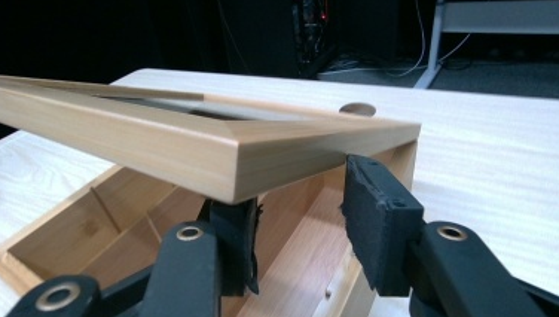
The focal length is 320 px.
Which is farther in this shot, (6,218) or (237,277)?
(6,218)

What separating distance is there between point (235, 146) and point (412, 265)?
47 millimetres

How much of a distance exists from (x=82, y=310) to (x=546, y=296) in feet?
0.270

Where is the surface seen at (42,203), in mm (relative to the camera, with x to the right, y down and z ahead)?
(-286, 54, 381)

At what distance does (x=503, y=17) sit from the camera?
1.675 m

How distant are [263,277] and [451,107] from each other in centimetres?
33.6

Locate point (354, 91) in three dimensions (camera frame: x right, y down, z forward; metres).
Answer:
(0.116, -0.104, 0.505)

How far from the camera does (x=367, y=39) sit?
82.12 inches

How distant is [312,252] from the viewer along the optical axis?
0.268 meters

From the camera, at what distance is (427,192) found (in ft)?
1.021

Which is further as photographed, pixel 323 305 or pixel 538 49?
pixel 538 49

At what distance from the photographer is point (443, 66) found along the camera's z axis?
2.078m

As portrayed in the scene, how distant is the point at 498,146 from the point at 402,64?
6.636ft

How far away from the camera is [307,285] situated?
245mm

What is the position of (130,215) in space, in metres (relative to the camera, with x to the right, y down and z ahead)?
(-0.137, 0.052, 0.292)

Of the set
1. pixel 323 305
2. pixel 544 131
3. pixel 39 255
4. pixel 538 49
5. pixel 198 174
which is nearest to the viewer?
pixel 198 174

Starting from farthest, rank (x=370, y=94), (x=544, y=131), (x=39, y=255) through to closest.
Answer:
(x=370, y=94) > (x=544, y=131) > (x=39, y=255)

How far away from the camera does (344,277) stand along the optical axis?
167 mm

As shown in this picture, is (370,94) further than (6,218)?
Yes

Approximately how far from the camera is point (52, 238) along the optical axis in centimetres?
24.2

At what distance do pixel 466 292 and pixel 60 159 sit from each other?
53.8 centimetres

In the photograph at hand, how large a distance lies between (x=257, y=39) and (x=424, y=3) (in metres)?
1.033

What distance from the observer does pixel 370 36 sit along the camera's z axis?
6.754 feet
